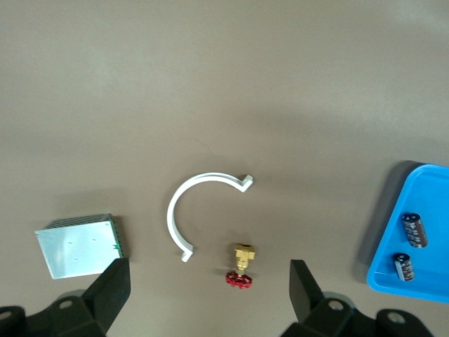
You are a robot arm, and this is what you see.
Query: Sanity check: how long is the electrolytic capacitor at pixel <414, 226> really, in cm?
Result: 6.5
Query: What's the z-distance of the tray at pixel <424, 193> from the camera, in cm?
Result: 50.8
